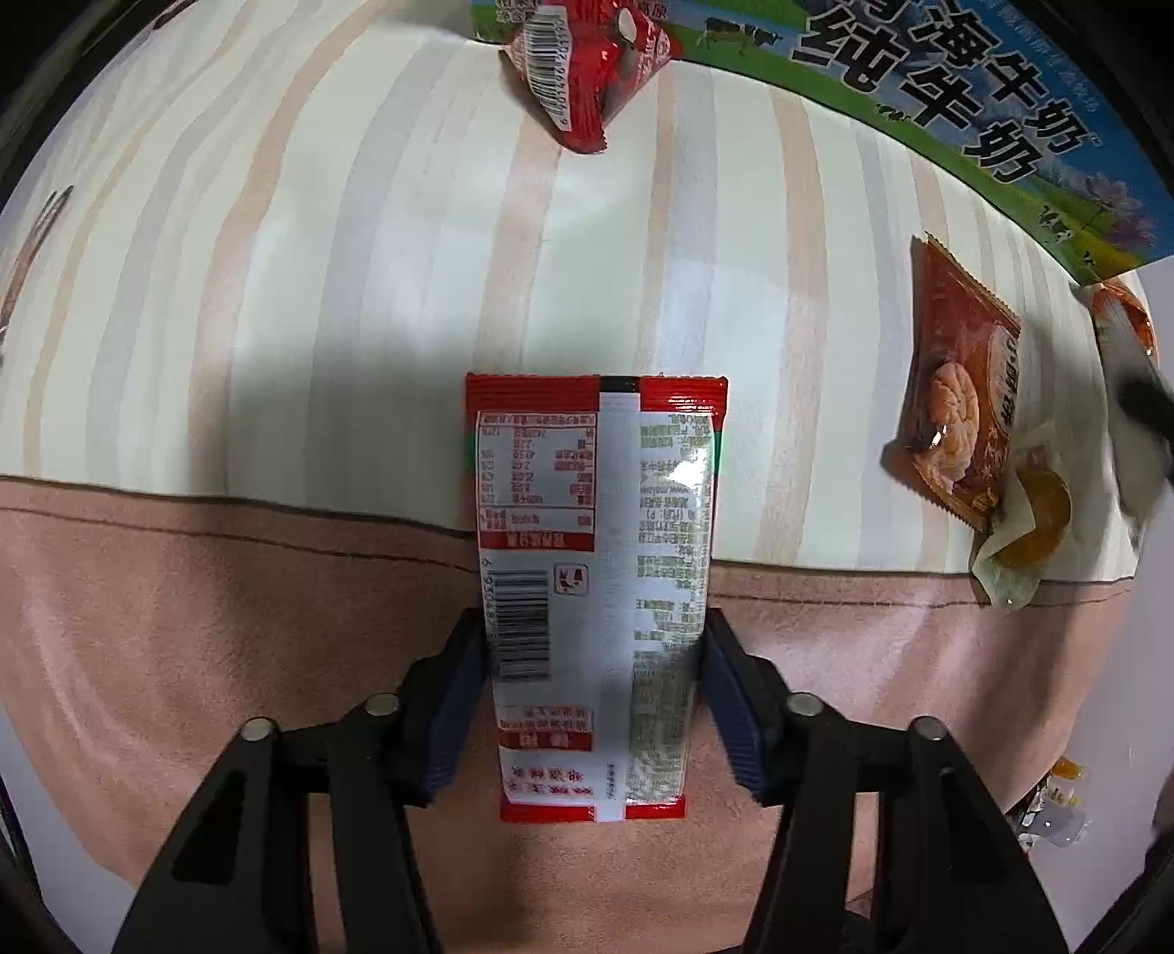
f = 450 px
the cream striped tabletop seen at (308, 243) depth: 0.088 metres
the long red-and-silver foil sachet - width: 0.052 metres
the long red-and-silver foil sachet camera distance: 0.100 metres
